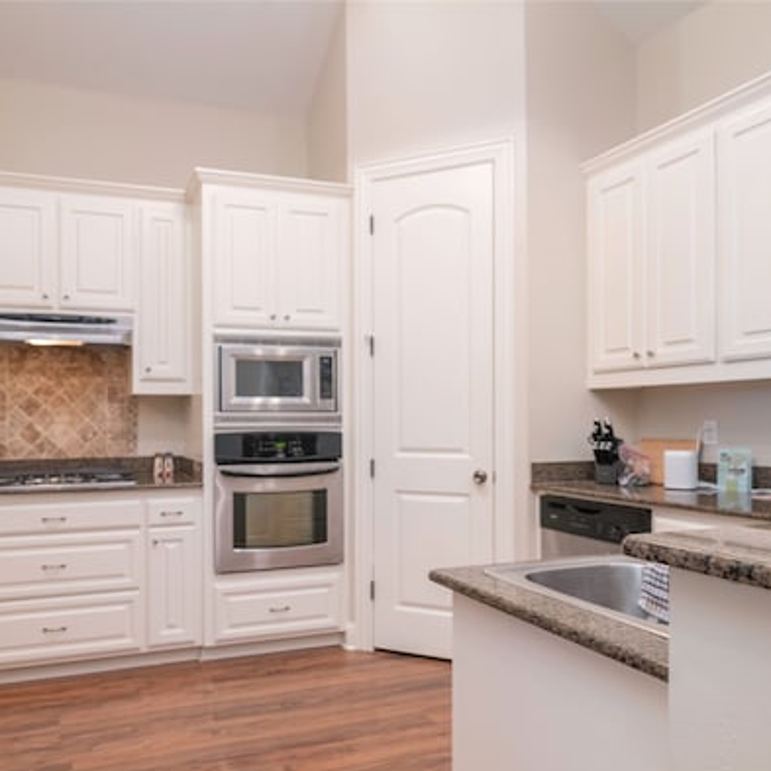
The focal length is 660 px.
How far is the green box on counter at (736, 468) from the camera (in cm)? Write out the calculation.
Opposite edges: (734, 447), (734, 494)
Real size ≈ 20.0 cm
Size in pixels = 494 − 447 = 47 px
Distance from the camera = focal length × real size ÷ size in pixels = 660 × 20.0 ÷ 47 = 280.9 cm
